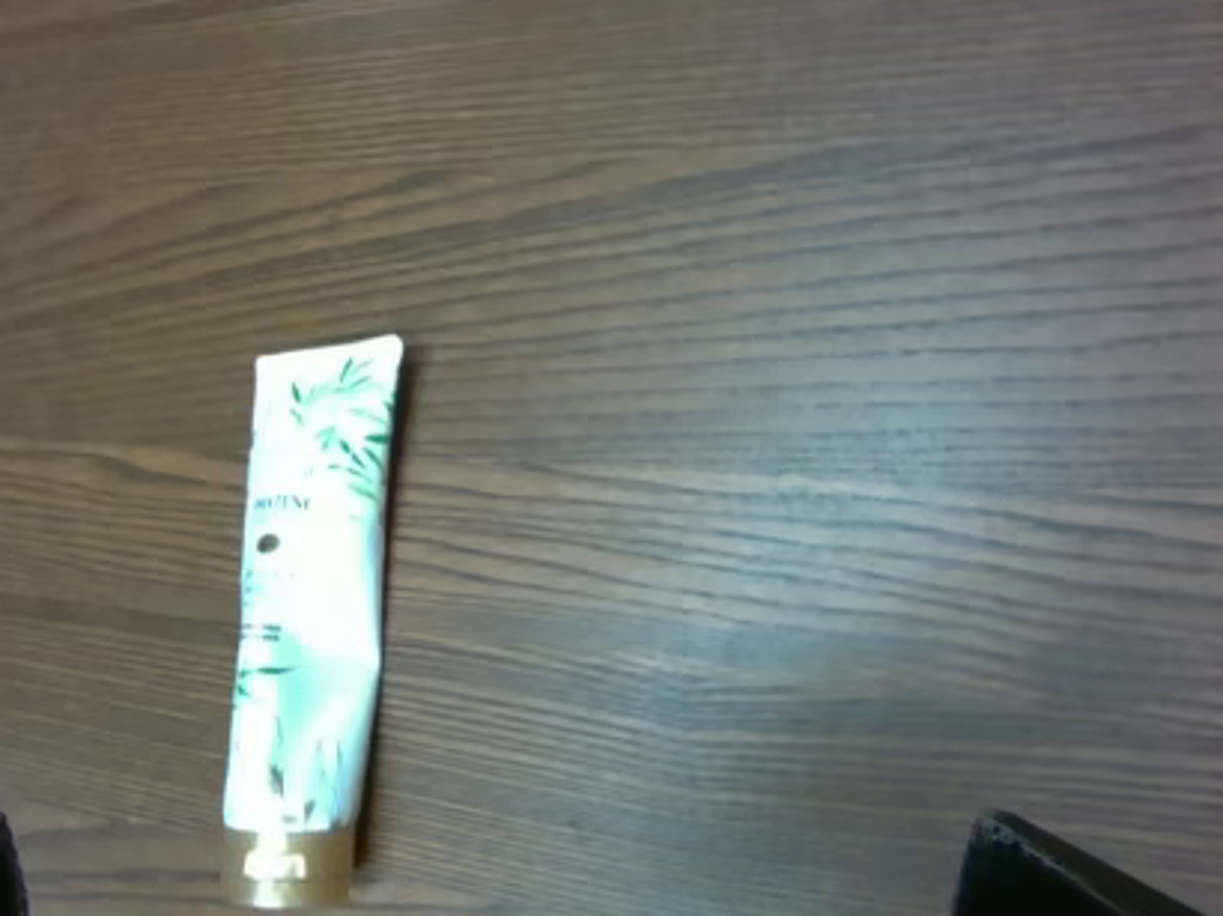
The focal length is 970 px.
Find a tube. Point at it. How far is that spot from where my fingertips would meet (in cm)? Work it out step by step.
Where the fingertips would meet: at (481, 864), depth ≈ 9.5 cm
Tube: at (323, 389), depth ≈ 37.8 cm
Ahead = object depth − fingertip depth = 37.8 − 9.5 = 28.3 cm
Right of the fingertips ≈ -6.2 cm
Down from the fingertips ≈ -8.1 cm
Total distance = √(ahead² + right² + down²) = √(28.3² + (-6.2)² + (-8.1)²) = 30.1 cm
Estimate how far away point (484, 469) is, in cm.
37.8
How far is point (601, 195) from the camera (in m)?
0.374
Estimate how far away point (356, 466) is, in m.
0.367
